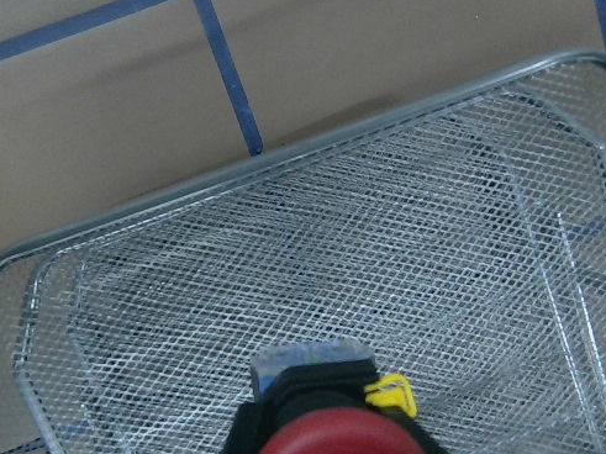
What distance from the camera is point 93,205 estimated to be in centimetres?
34.9

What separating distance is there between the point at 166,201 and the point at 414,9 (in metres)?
0.218

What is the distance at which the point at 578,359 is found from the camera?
15.30 inches

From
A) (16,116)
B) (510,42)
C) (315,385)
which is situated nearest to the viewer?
(315,385)

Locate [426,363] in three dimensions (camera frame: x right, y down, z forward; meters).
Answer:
(0.080, 0.088, 0.374)

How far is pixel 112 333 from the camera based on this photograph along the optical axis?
35.2cm

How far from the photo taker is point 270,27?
348 mm

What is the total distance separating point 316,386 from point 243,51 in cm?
24.8

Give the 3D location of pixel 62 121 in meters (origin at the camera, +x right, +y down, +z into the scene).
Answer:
(-0.145, -0.063, 0.339)

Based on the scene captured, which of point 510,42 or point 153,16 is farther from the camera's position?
point 510,42

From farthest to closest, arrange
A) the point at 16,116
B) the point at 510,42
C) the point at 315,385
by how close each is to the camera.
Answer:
the point at 510,42 > the point at 16,116 > the point at 315,385

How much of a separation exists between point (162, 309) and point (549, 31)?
30.3 centimetres

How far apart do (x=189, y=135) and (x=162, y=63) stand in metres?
0.045

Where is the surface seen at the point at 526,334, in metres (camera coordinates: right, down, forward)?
(0.146, 0.071, 0.382)

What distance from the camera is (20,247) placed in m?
0.221

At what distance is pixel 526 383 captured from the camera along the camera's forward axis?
0.386m

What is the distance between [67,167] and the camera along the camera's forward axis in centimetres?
34.4

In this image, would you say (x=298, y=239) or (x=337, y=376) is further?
(x=298, y=239)

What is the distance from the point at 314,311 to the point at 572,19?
25.0cm

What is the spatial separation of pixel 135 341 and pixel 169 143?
0.125 meters

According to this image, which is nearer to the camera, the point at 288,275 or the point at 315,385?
the point at 315,385

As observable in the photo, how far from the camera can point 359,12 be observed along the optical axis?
1.163ft

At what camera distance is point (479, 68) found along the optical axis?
1.217 ft
